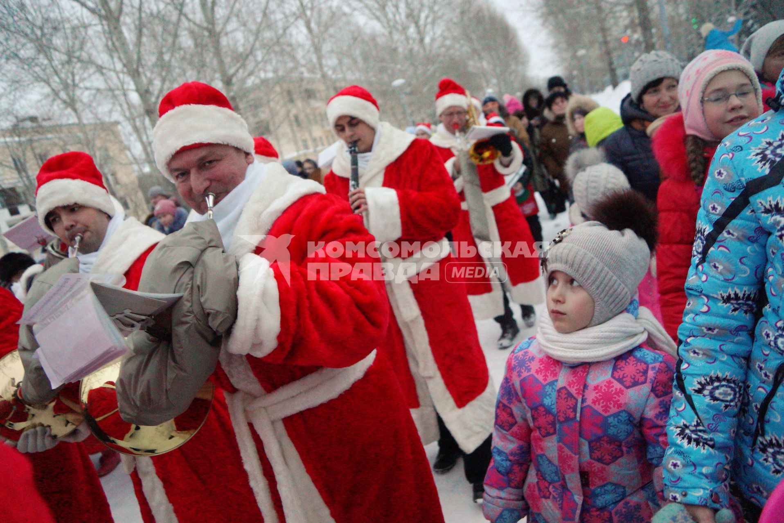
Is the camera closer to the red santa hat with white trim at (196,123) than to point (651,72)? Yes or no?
yes
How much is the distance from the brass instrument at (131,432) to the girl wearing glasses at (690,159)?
about 1.69 m
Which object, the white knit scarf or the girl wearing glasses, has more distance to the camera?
the girl wearing glasses
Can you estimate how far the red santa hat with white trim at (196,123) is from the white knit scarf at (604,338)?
about 1.07 m
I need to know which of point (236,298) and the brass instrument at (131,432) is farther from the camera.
the brass instrument at (131,432)
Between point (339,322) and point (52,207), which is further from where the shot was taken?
point (52,207)
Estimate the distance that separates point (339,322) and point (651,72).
about 1.94 m
